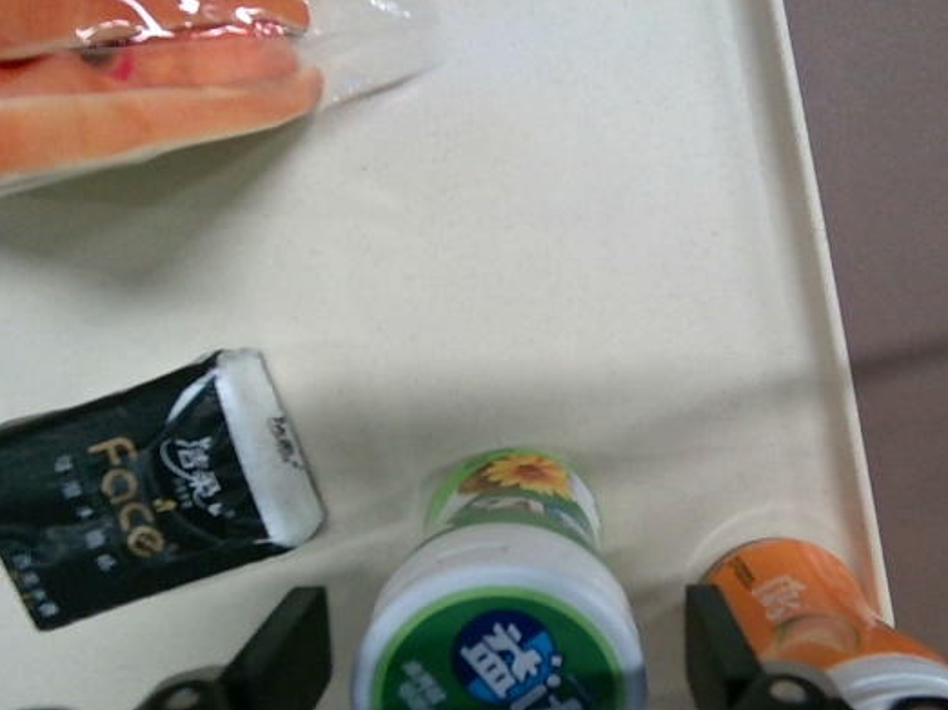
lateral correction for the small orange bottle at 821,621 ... right
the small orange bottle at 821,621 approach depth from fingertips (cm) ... 1
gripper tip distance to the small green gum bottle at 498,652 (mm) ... 34
